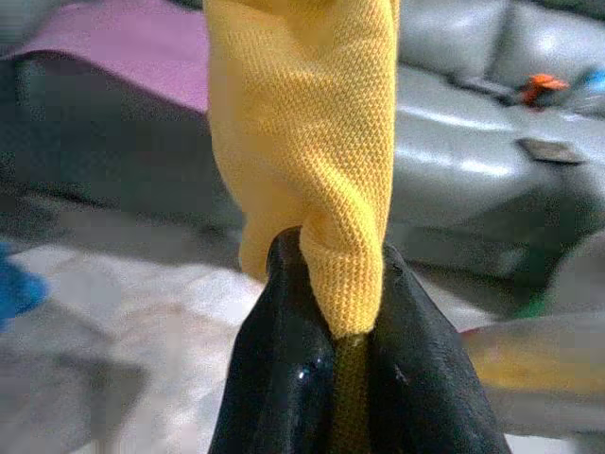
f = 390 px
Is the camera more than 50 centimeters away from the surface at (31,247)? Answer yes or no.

yes

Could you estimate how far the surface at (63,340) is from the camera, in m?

0.783

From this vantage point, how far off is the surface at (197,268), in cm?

91.8

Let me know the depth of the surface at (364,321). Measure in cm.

6.2

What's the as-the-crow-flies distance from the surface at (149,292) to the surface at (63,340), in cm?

18.7

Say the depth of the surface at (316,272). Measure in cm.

6.4

